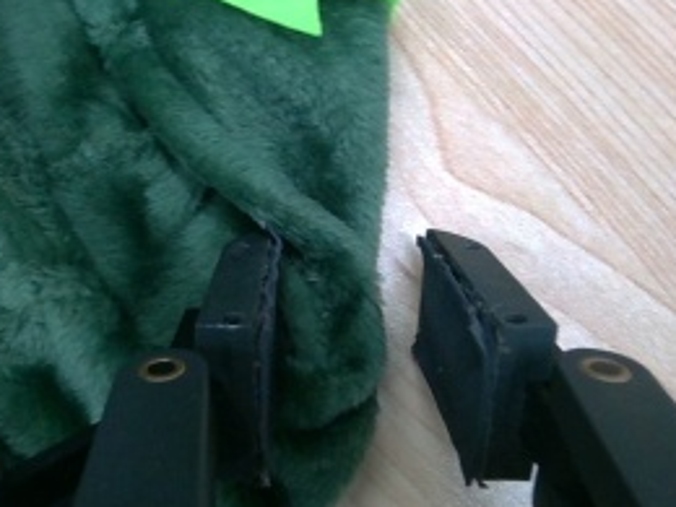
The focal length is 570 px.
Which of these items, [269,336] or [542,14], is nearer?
[269,336]

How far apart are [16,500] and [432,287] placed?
0.202 ft

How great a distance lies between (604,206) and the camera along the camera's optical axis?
0.118 metres

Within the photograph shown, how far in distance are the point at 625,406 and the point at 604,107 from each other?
3.12 inches

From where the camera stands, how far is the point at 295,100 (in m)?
0.088

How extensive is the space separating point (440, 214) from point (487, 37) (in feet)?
0.134

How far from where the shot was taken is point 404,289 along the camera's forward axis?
0.111m

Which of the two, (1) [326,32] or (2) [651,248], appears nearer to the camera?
(1) [326,32]

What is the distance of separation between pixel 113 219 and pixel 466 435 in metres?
0.065

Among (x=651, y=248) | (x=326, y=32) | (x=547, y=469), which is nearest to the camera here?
(x=547, y=469)

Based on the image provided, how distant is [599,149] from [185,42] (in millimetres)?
85

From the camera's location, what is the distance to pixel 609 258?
11.6 cm

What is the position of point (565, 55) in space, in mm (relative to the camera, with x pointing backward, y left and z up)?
(-123, -49, 42)

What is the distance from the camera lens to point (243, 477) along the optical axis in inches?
2.89

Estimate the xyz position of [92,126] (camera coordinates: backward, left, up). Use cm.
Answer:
(-10.2, 4.6, 2.4)

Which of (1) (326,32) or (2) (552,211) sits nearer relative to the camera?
(1) (326,32)

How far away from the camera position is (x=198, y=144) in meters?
0.086

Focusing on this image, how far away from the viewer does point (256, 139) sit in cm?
8.8

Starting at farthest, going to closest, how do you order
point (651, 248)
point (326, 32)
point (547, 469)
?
point (651, 248) > point (326, 32) > point (547, 469)

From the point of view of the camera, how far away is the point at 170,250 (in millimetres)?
89

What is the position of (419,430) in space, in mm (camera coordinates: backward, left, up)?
(-109, -15, -34)

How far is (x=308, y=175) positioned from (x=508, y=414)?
0.148 feet

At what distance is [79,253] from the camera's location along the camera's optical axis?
0.089 meters
